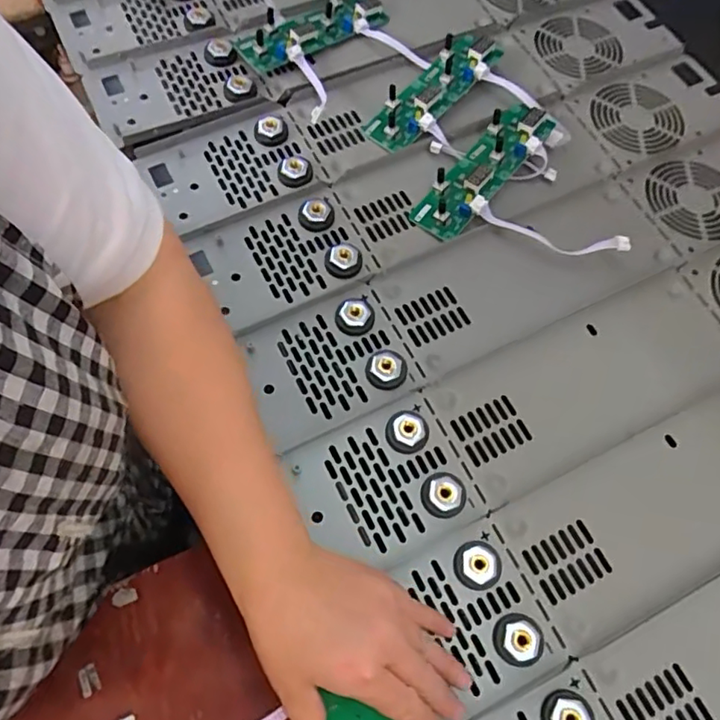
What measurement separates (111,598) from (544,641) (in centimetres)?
29.9

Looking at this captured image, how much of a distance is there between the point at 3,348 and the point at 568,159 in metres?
0.490

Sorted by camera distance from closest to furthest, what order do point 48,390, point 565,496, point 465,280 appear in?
point 48,390
point 565,496
point 465,280

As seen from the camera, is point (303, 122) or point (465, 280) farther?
point (303, 122)

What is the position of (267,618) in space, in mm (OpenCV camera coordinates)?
(-51, 141, 308)

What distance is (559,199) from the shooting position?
1.697 ft

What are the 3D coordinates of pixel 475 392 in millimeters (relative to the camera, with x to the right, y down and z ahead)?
(87, 24, 436)

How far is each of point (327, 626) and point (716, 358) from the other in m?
0.363

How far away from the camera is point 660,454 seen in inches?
16.81

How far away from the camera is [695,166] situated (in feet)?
1.768

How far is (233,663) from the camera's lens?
0.392 meters

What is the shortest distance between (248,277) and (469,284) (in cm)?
18.0

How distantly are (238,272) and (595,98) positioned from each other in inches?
15.20

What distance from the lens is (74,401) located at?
0.220m

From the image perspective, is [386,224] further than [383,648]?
Yes

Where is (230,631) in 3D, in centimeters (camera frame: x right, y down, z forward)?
(-9.2, 19.2, 39.8)

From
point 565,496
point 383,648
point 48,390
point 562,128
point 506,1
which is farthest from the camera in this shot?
point 506,1

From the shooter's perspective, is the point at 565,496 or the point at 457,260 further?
the point at 457,260

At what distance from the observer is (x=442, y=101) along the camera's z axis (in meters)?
0.542

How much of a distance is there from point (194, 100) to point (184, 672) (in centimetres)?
48.7

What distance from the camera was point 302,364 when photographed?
43.9cm

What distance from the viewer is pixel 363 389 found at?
43.1 centimetres

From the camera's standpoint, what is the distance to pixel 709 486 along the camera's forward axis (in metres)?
0.419
